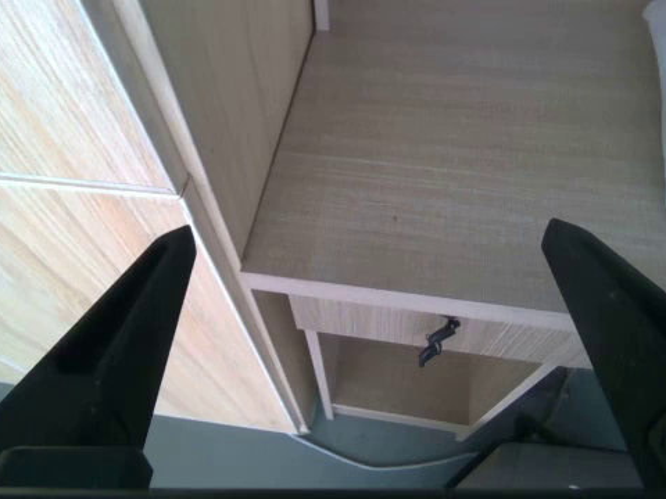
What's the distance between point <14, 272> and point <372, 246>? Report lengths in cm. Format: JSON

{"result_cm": 31.6}

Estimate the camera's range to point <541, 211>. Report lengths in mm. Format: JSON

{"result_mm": 391}

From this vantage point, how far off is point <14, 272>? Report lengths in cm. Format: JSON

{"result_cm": 38.6}

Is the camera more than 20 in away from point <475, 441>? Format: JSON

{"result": true}

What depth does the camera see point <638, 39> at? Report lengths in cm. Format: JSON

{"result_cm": 51.6}

